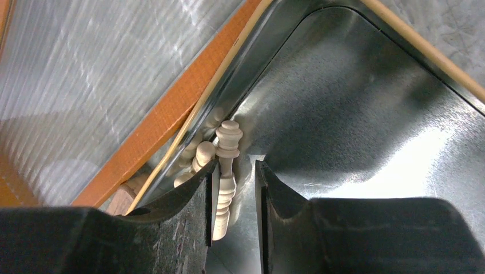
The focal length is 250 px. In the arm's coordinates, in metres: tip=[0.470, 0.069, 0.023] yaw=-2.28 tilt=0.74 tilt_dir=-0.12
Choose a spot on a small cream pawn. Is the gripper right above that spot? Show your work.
Small cream pawn: at (206, 148)
Where the gripper would land: (246, 160)
Error right in the image ~ -0.021 m
Error up in the image ~ 0.008 m
Image right, in the arm's axes = (cos(yaw), sin(yaw)) = (cos(-2.28), sin(-2.28)) = (-0.651, -0.759)
Image up, in the arm's axes = (-sin(yaw), cos(yaw)) = (0.759, -0.651)
Move = error right * image right + error up * image up = -0.021 * (-0.651, -0.759) + 0.008 * (0.759, -0.651) = (0.020, 0.011) m
Goal = tip + move = (0.470, 0.069) + (0.020, 0.011) = (0.490, 0.080) m
Distance to move = sqrt(0.020**2 + 0.011**2) = 0.023 m
Lined up (within 0.02 m)? 0.023 >= 0.02, so no
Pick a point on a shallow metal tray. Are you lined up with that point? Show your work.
Shallow metal tray: at (362, 125)
Where the gripper would land: (246, 160)
Error right in the image ~ 0.065 m
Error up in the image ~ 0.030 m
Image right, in the arm's axes = (cos(yaw), sin(yaw)) = (cos(-2.28), sin(-2.28)) = (-0.651, -0.759)
Image up, in the arm's axes = (-sin(yaw), cos(yaw)) = (0.759, -0.651)
Move = error right * image right + error up * image up = 0.065 * (-0.651, -0.759) + 0.030 * (0.759, -0.651) = (-0.020, -0.069) m
Goal = tip + move = (0.470, 0.069) + (-0.020, -0.069) = (0.450, 0.000) m
Distance to move = sqrt((-0.020)**2 + (-0.069)**2) = 0.072 m
Lined up (within 0.02 m)? 0.072 >= 0.02, so no
